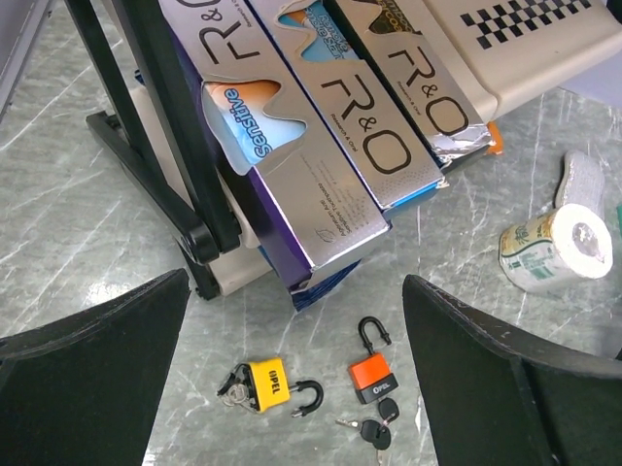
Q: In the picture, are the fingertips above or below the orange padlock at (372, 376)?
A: Above.
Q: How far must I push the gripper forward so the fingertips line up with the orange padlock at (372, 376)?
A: Approx. 65 mm.
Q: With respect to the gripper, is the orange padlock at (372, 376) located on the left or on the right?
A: Right.
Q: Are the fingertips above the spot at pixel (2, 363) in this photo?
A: Yes.
